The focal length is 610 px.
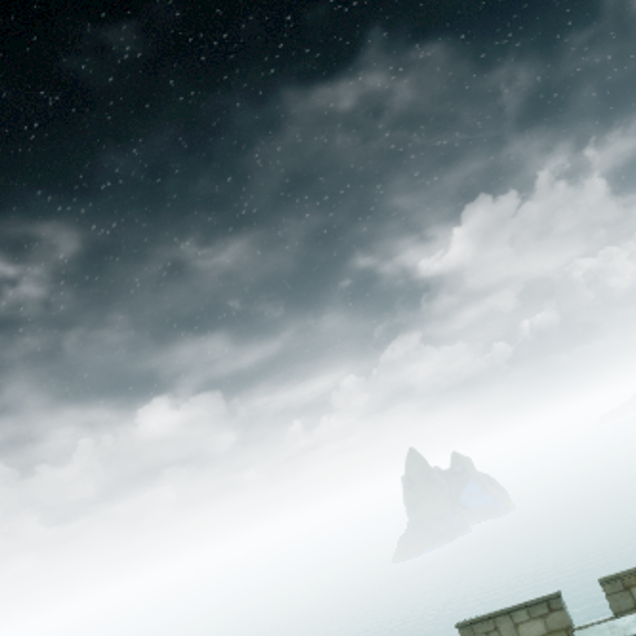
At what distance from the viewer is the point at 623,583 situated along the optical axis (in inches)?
476

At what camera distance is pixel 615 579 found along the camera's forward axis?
12181 millimetres

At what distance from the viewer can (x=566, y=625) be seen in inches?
486

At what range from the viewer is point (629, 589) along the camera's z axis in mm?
12056
